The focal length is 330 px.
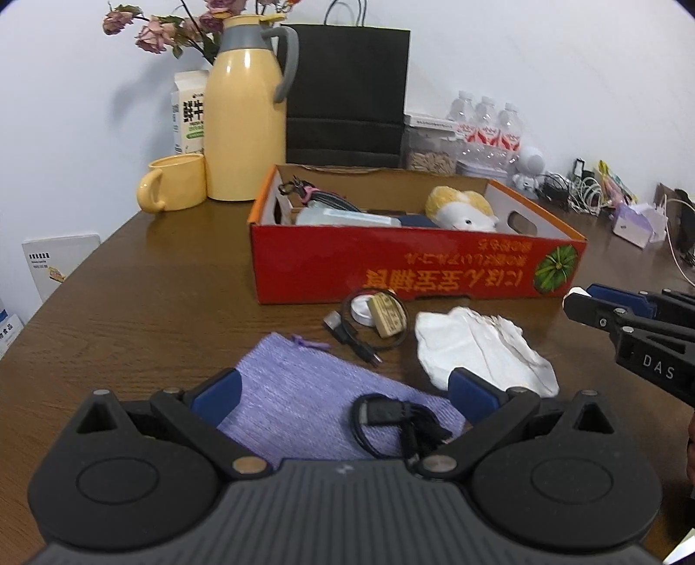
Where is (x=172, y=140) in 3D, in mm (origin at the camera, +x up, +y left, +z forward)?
(359, 416, 637)

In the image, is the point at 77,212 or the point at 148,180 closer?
the point at 148,180

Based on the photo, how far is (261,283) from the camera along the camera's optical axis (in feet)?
0.815

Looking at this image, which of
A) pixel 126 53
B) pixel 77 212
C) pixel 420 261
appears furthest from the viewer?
pixel 77 212

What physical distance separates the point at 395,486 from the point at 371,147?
0.622m

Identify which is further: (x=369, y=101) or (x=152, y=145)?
(x=152, y=145)

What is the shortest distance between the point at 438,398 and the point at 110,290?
313mm

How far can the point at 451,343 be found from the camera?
19.7 cm

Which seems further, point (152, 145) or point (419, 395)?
point (152, 145)

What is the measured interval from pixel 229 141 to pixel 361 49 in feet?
1.016

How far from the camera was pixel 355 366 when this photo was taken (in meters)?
0.203

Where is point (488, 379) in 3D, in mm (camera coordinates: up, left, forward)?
(-54, -87, 179)

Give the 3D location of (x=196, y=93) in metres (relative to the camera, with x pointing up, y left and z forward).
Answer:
(0.347, 0.262, 0.450)

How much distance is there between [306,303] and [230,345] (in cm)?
7.3

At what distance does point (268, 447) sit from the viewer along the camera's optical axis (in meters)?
0.151

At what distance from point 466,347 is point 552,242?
15.6 centimetres

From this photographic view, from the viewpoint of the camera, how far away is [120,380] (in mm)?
179

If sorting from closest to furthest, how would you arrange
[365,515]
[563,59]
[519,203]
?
[365,515] < [519,203] < [563,59]

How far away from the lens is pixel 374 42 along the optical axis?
476mm

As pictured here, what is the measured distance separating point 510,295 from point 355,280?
0.515ft

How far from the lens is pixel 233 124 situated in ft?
1.375

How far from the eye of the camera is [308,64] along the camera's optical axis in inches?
19.77

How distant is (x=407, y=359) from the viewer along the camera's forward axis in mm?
220
